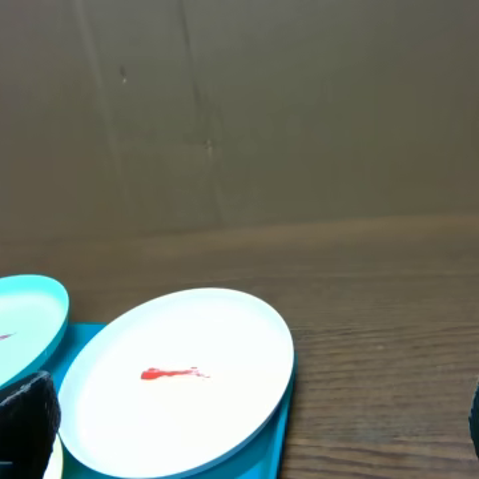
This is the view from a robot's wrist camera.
The Euclidean distance from the gripper fingertips to the white plate @ (155,426) is 24.6 cm.
